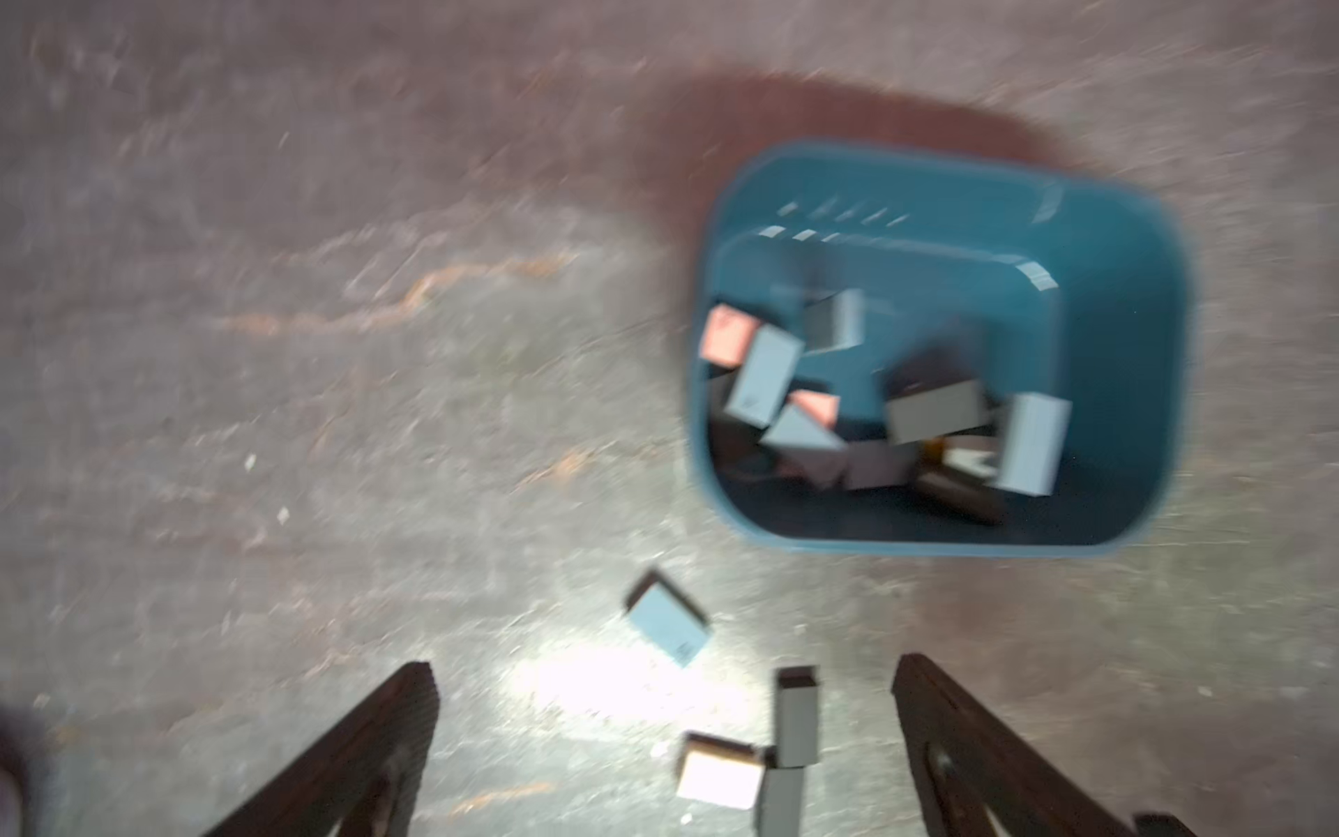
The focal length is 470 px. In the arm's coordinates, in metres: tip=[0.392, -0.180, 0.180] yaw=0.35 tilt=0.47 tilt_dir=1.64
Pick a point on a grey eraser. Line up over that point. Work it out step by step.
Grey eraser: at (941, 411)
Spot straight below the gripper: (622, 506)
Offset right in the picture ~ 0.167 m
Offset up in the picture ~ 0.049 m
Picture right, in the arm's axes = (cos(yaw), sin(yaw)) = (cos(0.35), sin(0.35)) = (0.939, 0.343)
Picture up, in the arm's axes = (-sin(yaw), cos(yaw)) = (-0.343, 0.939)
Move = offset right * picture right + offset up * picture up = 0.167 * (0.939, 0.343) + 0.049 * (-0.343, 0.939) = (0.140, 0.103) m
Target = tip + move = (0.392, -0.180) + (0.140, 0.103) = (0.532, -0.077) m
Length of the move = sqrt(0.140**2 + 0.103**2) = 0.174 m
Lined up to begin with (within 0.02 m)? 0.174 >= 0.02, so no
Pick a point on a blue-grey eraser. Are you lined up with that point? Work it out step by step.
Blue-grey eraser: at (662, 617)
Spot straight below the gripper: (622, 506)
Offset right in the picture ~ 0.021 m
Offset up in the picture ~ -0.057 m
Picture right, in the arm's axes = (cos(yaw), sin(yaw)) = (cos(0.35), sin(0.35)) = (0.939, 0.343)
Picture up, in the arm's axes = (-sin(yaw), cos(yaw)) = (-0.343, 0.939)
Move = offset right * picture right + offset up * picture up = 0.021 * (0.939, 0.343) + (-0.057) * (-0.343, 0.939) = (0.039, -0.046) m
Target = tip + move = (0.392, -0.180) + (0.039, -0.046) = (0.431, -0.226) m
Length of the move = sqrt(0.039**2 + (-0.046)**2) = 0.060 m
Lined up (within 0.02 m)? 0.060 >= 0.02, so no
